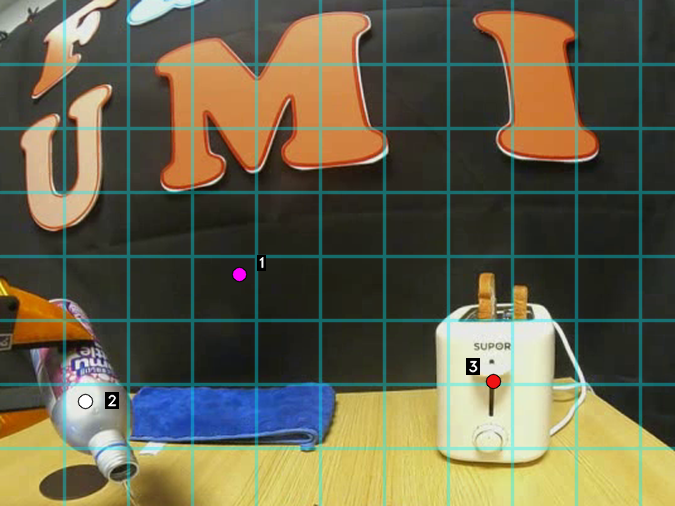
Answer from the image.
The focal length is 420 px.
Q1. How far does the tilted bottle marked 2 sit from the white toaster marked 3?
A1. 35.2 centimetres

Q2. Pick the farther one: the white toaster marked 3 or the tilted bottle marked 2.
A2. the white toaster

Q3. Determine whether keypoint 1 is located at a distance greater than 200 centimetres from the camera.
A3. no

